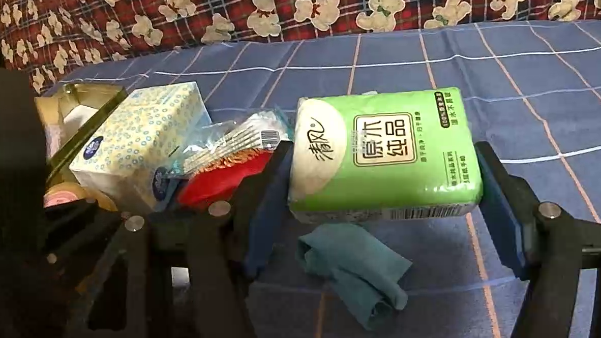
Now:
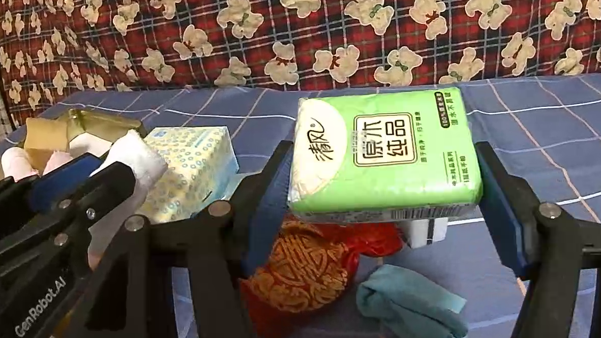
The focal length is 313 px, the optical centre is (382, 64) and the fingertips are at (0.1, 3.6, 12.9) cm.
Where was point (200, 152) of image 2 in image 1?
[167, 108]
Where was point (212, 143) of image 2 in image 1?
[179, 98]
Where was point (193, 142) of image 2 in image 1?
[162, 99]
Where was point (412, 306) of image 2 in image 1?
[350, 267]
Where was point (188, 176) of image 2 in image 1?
[153, 132]
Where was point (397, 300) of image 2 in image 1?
[335, 260]
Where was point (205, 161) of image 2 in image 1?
[171, 117]
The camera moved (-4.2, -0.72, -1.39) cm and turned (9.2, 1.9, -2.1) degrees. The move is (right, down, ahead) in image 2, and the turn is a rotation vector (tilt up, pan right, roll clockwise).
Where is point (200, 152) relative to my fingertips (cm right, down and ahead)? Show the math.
Same point in image 1: (167, 108)
Lens distortion: too large to triangulate
Depth ≈ 21.8 cm
Right of the camera ≈ -14.9 cm
Down from the camera ≈ 7.2 cm
From the fingertips = (right, down, depth) - fingertips = (-14.9, 7.2, 21.8) - (0.1, 3.6, 12.9) = (-15.0, 3.6, 8.9) cm
If I closed now, would that point be between the fingertips? no
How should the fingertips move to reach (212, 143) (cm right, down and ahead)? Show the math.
Same point in image 1: (179, 98)
Lens distortion: too large to triangulate
Depth ≈ 23.4 cm
Right of the camera ≈ -14.6 cm
Down from the camera ≈ 6.7 cm
From the fingertips = (right, down, depth) - fingertips = (-14.6, 6.7, 23.4) - (0.1, 3.6, 12.9) = (-14.7, 3.1, 10.5) cm
If I closed now, would that point be between the fingertips? no
